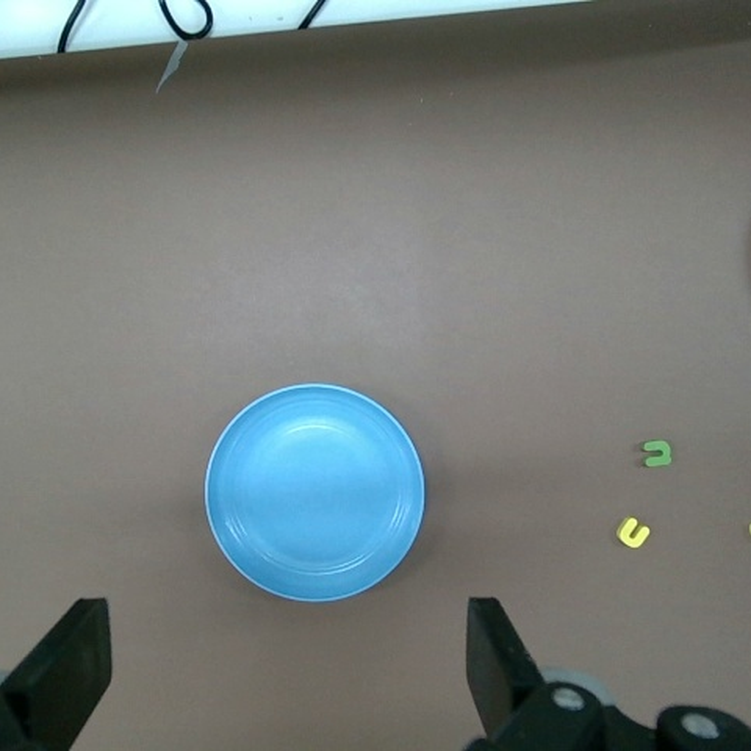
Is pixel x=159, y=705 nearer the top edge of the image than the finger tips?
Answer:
no
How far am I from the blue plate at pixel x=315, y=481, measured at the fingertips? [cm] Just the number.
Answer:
40.2
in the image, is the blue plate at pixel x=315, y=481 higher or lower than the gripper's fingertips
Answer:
higher
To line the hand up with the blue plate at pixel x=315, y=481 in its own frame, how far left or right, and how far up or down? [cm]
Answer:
left: 0.3, down: 6.5
